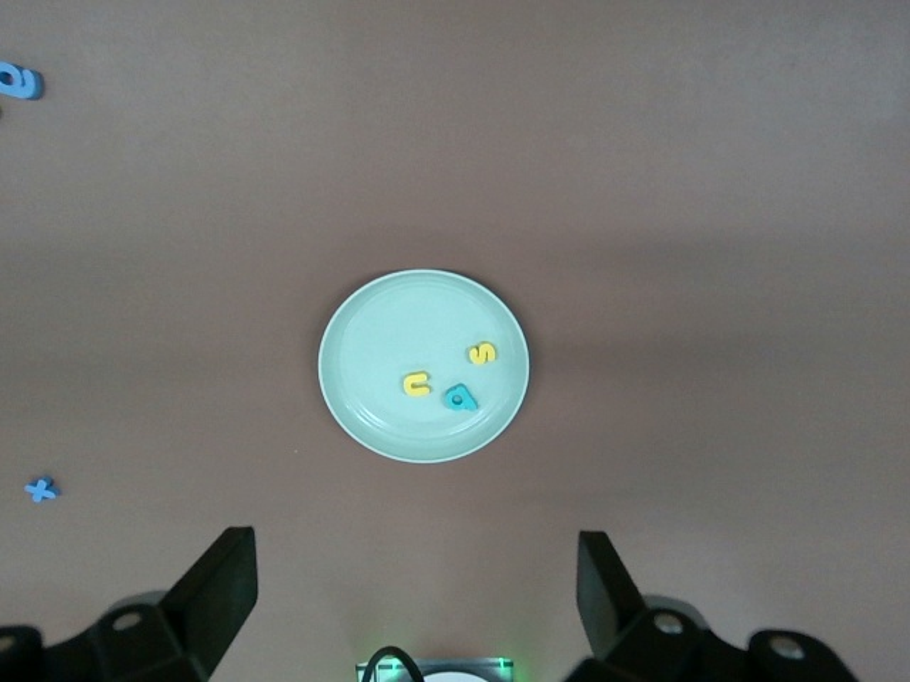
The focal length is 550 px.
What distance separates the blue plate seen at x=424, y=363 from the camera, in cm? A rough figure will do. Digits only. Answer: 54
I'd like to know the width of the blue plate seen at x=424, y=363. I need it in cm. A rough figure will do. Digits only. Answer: 20
